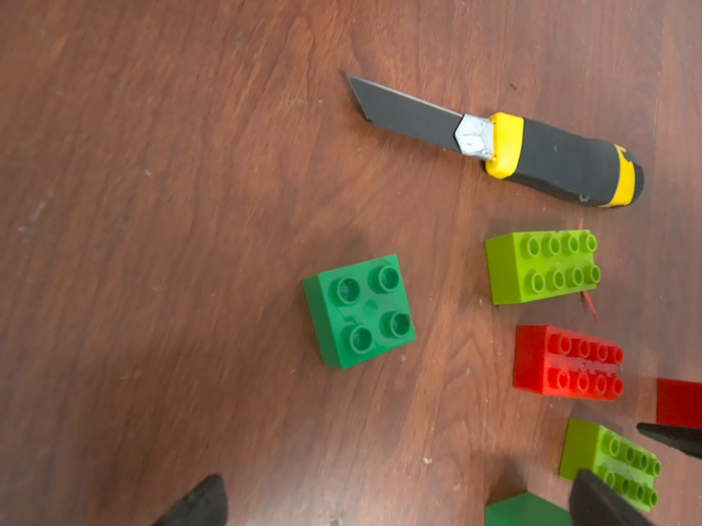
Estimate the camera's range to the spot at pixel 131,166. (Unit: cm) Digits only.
12.1
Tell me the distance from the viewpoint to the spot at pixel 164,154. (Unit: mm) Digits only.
124
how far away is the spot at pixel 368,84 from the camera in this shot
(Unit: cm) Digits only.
14.9
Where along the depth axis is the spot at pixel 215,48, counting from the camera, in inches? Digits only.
5.3
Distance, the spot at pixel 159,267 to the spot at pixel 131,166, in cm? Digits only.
3.0
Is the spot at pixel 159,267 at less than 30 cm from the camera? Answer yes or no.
Yes.
